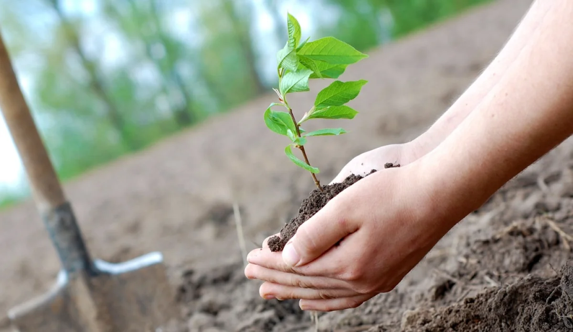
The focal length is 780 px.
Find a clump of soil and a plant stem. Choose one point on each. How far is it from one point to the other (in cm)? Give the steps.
Clump of soil: at (315, 207), depth ~ 61.8 cm
Plant stem: at (303, 151), depth ~ 61.9 cm
Difference in the image plane ~ 4.6 cm
Depth difference = 61.9 - 61.8 = 0.1 cm
Straight-line distance = sqrt(difference in the image plane**2 + depth difference**2) = sqrt(4.6**2 + 0.1**2) = 4.6 cm
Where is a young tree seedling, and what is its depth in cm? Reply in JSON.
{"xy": [297, 80], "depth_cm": 59.8}
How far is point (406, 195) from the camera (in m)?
0.545
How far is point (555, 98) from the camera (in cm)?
50.3
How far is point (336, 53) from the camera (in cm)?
58.5
